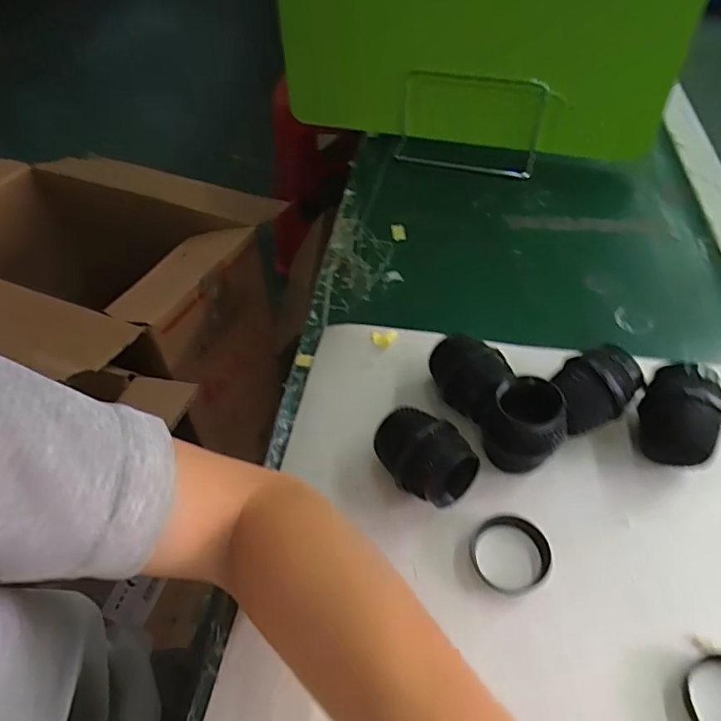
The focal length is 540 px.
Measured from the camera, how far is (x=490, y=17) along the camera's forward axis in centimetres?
43.2

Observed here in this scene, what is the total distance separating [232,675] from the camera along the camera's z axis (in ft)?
0.91

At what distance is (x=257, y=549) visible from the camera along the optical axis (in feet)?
0.75

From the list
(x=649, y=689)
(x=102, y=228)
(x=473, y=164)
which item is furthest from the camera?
(x=102, y=228)

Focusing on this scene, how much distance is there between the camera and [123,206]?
3.357 feet

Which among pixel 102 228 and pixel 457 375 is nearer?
pixel 457 375

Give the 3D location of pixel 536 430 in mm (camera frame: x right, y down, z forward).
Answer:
(100, 40, 305)

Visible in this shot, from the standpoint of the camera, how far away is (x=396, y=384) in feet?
1.30

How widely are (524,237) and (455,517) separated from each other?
0.29m

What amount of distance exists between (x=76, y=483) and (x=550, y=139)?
56.5 centimetres

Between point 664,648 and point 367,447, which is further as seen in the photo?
point 367,447

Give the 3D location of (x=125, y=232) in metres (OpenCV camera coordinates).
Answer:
(-0.466, -0.254, 1.061)

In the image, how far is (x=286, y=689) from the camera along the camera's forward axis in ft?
0.90

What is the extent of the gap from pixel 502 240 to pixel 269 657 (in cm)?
38.7

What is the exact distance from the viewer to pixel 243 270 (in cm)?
82.3

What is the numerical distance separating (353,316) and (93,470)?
10.30 inches

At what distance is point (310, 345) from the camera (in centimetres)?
43.0

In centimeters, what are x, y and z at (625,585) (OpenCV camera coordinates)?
(14.7, 12.5, 29.8)

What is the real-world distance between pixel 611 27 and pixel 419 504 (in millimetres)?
400

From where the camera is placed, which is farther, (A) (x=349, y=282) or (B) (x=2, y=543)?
(A) (x=349, y=282)

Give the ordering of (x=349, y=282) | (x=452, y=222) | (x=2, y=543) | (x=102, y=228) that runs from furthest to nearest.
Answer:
(x=102, y=228) > (x=452, y=222) > (x=349, y=282) > (x=2, y=543)

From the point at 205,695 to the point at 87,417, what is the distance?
16.0 cm

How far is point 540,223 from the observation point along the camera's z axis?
513 mm
